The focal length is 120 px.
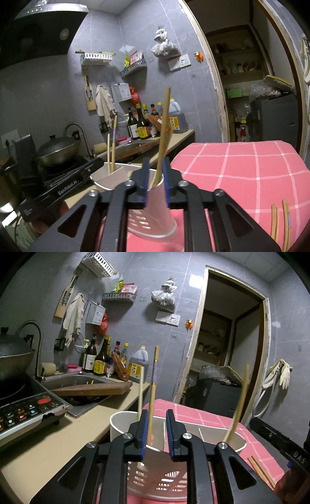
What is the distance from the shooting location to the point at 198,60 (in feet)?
2.22

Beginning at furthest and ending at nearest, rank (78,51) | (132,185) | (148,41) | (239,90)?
(239,90) > (148,41) > (78,51) > (132,185)

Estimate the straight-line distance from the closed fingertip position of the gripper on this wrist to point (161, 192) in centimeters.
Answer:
4.1

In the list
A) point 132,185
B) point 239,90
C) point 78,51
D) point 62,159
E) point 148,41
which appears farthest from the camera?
point 239,90

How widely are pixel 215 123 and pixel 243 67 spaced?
1513 millimetres

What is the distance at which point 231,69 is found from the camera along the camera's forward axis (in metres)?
1.45

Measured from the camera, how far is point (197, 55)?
25.36 inches

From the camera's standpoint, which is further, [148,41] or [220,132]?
[148,41]

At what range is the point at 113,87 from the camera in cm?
96.0

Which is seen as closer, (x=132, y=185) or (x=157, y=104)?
(x=132, y=185)

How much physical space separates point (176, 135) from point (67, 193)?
74.7 centimetres

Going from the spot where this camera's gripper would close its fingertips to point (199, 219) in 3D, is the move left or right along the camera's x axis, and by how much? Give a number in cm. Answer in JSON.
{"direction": "right", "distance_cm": 2.1}

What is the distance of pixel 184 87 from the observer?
80.3cm

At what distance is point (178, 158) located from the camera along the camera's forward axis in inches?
17.07

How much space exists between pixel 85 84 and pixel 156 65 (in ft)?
1.93

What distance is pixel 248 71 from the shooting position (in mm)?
1283

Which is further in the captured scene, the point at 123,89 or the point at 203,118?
the point at 123,89

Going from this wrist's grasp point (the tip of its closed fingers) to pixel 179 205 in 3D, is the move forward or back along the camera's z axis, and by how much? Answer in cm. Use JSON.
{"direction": "back", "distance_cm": 6.7}

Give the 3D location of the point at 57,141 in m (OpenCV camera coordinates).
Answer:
(-0.458, 0.058, 0.426)

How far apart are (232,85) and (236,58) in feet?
1.66

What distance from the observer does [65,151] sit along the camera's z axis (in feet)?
1.35

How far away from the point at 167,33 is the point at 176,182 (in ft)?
3.41

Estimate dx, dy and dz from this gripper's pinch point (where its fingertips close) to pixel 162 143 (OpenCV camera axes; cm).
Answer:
(1.0, -1.9, 1.7)

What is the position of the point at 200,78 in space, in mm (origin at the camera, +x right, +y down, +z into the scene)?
(319, -345, 712)

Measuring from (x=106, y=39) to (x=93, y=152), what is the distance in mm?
1084

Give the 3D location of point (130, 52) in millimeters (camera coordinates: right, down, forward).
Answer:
(-240, -777, 1012)

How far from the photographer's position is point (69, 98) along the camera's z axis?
67.2 cm
